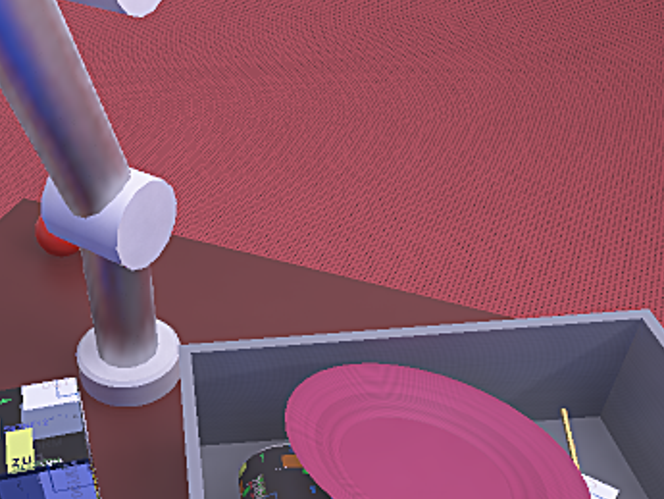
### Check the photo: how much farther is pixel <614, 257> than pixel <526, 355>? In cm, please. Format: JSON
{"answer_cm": 135.6}

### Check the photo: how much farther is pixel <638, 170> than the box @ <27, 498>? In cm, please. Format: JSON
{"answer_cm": 190.1}

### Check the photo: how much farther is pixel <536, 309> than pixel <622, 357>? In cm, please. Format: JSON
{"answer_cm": 116.3}

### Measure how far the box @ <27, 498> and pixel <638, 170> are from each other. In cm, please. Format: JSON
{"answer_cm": 216.7}

